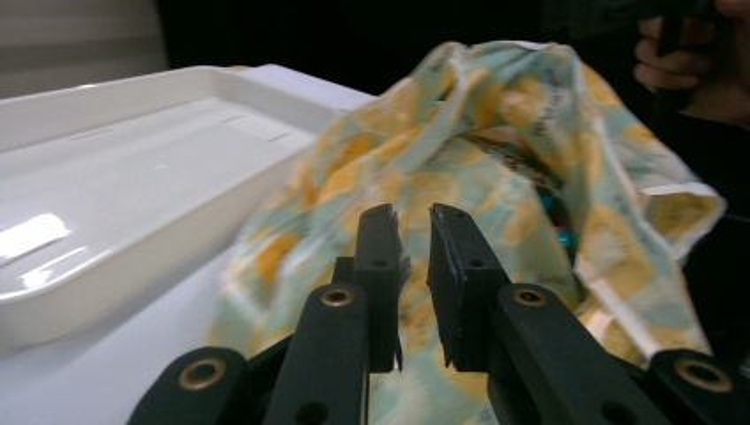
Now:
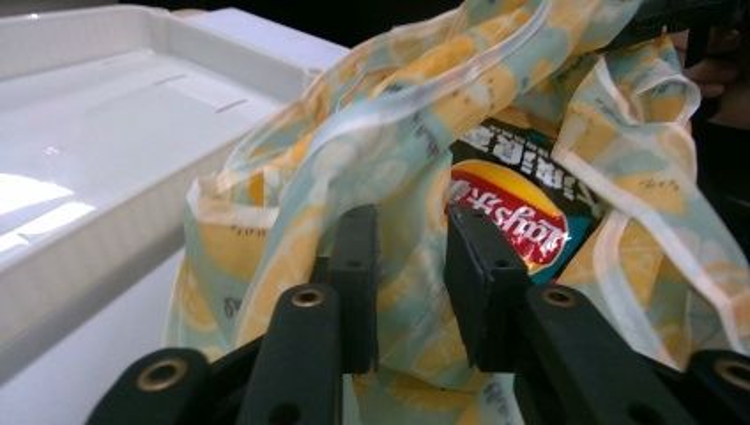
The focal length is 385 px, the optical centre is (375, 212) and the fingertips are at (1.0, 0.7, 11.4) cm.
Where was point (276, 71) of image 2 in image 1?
[312, 111]
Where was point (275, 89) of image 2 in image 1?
[311, 124]
